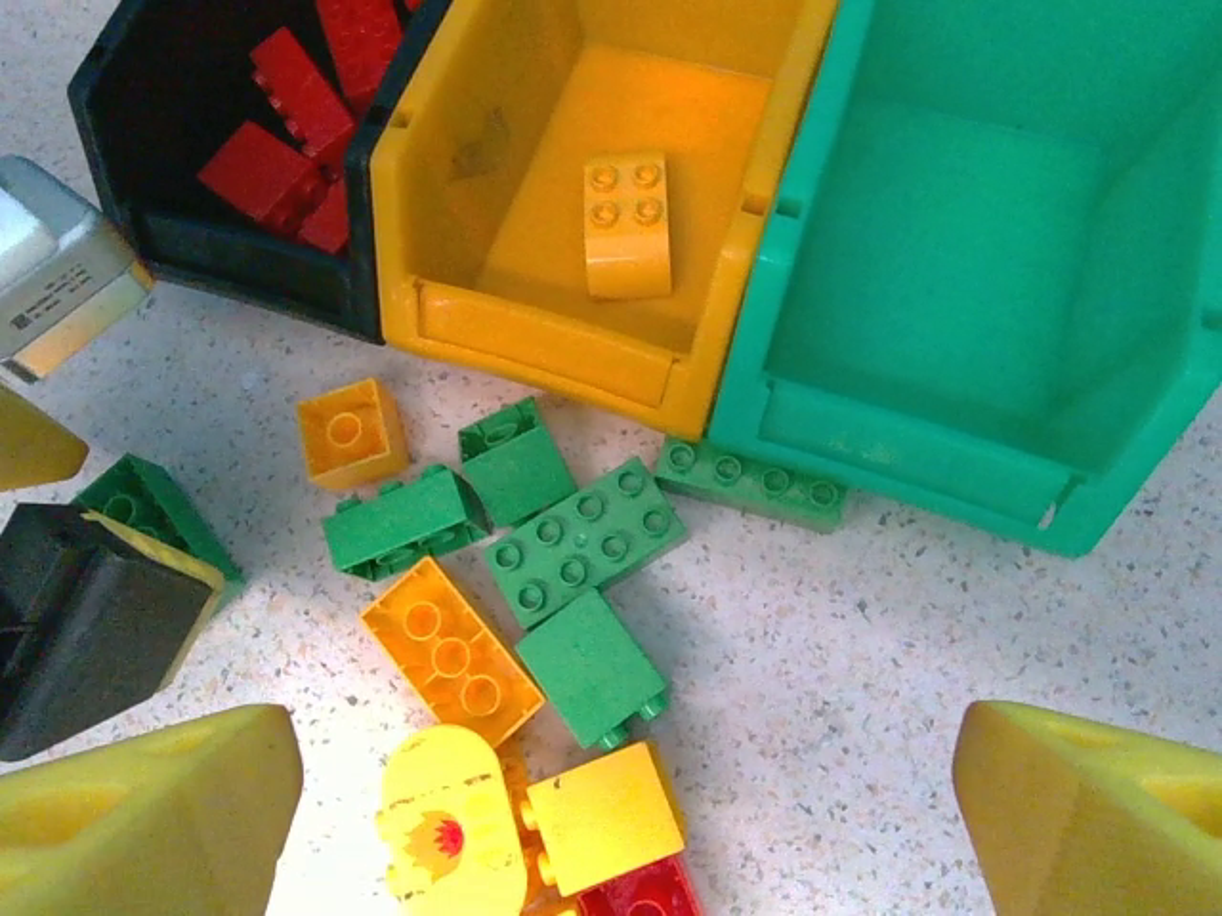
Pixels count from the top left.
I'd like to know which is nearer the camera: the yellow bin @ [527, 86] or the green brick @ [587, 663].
green brick
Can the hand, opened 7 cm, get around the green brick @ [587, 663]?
Yes.
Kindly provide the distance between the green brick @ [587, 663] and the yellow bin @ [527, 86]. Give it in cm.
21.8
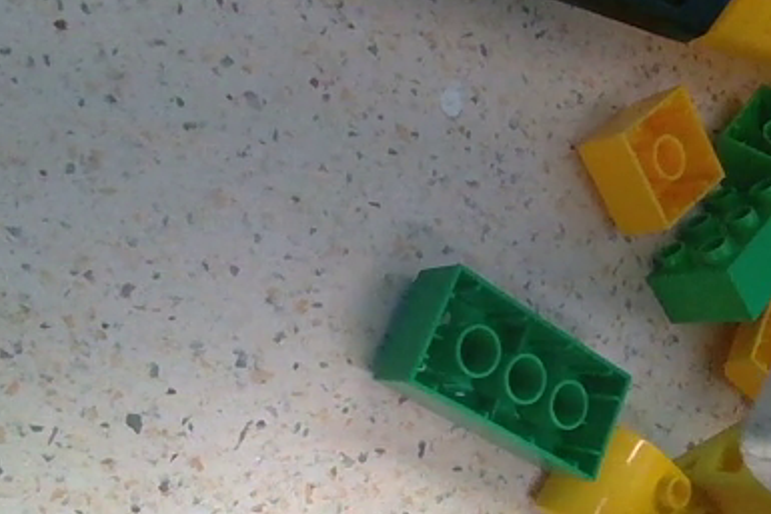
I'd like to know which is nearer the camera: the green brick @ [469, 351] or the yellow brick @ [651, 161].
green brick
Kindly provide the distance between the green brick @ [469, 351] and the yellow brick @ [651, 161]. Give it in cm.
8.2
